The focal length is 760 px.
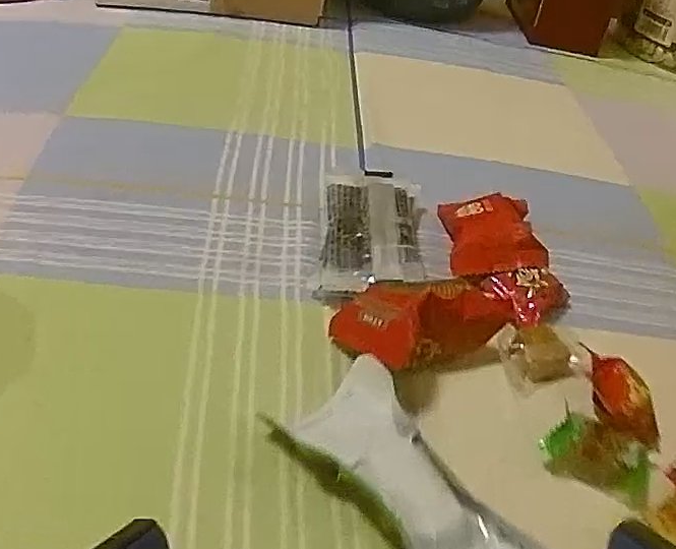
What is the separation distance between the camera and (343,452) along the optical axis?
245mm

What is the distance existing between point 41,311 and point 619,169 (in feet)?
1.197

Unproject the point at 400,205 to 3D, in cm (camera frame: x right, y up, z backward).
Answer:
(2.9, 3.3, -36.2)

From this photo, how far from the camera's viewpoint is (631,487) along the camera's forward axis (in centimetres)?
26.1

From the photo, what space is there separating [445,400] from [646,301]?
140mm

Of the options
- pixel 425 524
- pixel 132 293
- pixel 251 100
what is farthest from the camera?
pixel 251 100

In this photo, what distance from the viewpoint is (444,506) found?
227mm

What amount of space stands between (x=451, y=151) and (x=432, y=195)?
5.6cm

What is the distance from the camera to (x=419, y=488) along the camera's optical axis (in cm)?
23.2

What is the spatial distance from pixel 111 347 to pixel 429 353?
0.410 ft

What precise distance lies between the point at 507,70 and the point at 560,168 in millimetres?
145

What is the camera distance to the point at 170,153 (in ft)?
1.340

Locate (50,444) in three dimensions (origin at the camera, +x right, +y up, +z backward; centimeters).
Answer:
(-10.1, -5.7, -24.8)

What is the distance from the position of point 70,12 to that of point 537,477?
1.615ft

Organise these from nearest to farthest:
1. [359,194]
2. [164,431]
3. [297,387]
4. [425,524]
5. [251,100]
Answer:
[425,524], [164,431], [297,387], [359,194], [251,100]

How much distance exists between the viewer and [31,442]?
0.247 meters

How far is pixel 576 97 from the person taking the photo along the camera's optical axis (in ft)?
1.836

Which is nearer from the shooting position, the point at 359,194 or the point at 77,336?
the point at 77,336

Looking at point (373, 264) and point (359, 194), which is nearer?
point (373, 264)

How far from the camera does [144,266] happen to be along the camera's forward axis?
331mm

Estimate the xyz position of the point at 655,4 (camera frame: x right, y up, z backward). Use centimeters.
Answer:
(28.8, 25.7, -63.5)

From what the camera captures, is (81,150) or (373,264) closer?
(373,264)

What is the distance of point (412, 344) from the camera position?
0.280 meters
